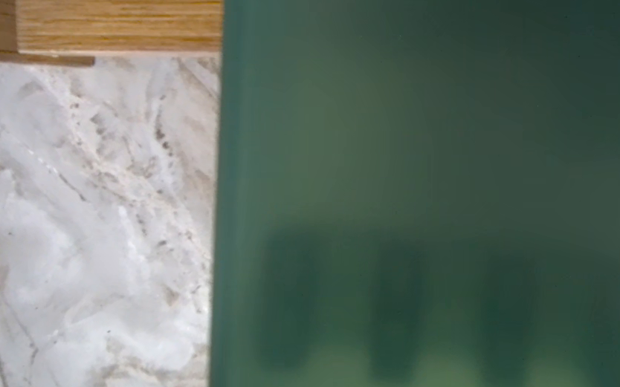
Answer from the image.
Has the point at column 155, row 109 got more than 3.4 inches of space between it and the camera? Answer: Yes.
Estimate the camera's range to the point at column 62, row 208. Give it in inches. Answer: That's 7.5 inches.
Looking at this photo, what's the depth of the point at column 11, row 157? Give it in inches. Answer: I'd estimate 7.8 inches.
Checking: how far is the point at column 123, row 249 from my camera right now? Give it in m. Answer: About 0.179 meters.
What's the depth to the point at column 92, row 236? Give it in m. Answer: About 0.185 meters.
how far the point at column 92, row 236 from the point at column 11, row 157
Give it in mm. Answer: Estimated: 41 millimeters.
